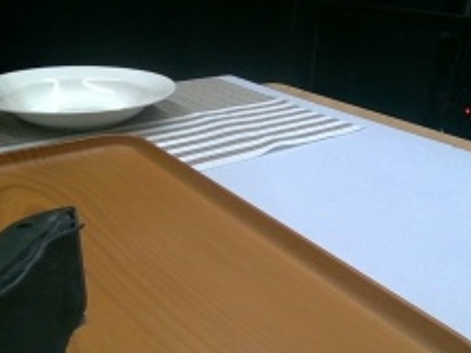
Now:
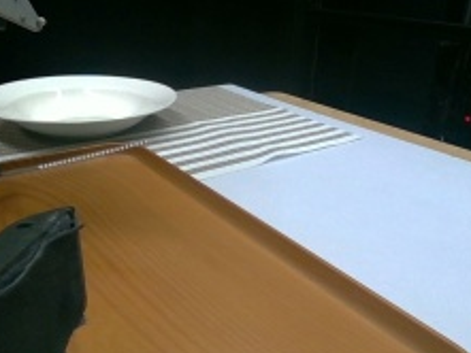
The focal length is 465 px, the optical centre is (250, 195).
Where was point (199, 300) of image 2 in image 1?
[200, 292]
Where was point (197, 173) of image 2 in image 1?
[196, 164]
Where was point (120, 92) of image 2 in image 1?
[118, 83]
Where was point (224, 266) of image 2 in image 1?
[225, 258]
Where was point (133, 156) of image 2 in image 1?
[131, 147]
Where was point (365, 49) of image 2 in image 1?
[365, 41]
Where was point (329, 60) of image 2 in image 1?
[328, 52]
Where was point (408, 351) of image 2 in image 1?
[412, 343]
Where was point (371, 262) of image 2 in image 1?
[374, 253]
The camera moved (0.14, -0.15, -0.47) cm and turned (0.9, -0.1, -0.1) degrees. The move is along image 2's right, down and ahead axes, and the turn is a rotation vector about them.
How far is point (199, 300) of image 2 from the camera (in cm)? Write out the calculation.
In image 1: (200, 292)
Lens distortion: small
With the camera's turn undone = (200, 292) rotated by (-0.9, 0.1, 0.1) degrees = (200, 300)
Disparity in x = 200 - 199 = 1 px, too small to triangulate
Estimated depth: about 25.3 cm
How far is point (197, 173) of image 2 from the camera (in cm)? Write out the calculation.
In image 1: (196, 164)
Lens distortion: small
With the camera's turn undone = (196, 164) rotated by (-0.9, 0.1, 0.1) degrees = (197, 171)
Disparity in y = 171 - 173 = -2 px, too small to triangulate
Estimated depth: about 42.1 cm
